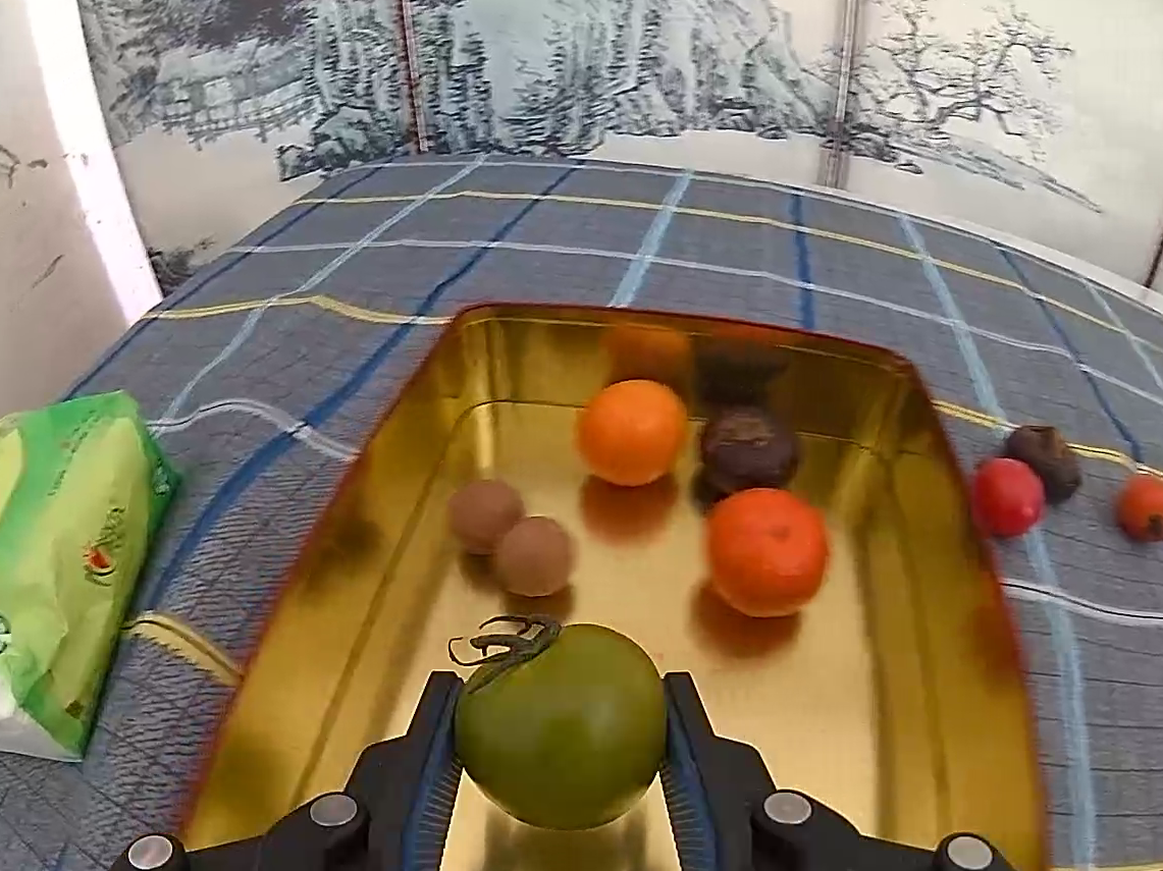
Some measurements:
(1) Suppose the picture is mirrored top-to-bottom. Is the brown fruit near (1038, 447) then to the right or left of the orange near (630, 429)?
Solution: right
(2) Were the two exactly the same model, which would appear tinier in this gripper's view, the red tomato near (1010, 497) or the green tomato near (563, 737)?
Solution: the red tomato
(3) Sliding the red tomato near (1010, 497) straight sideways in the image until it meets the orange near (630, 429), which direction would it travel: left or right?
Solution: left
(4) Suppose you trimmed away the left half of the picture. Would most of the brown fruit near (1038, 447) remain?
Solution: yes
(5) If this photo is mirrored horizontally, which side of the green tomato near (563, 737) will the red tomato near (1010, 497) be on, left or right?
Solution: left
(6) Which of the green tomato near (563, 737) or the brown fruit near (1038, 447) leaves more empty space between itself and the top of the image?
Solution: the green tomato
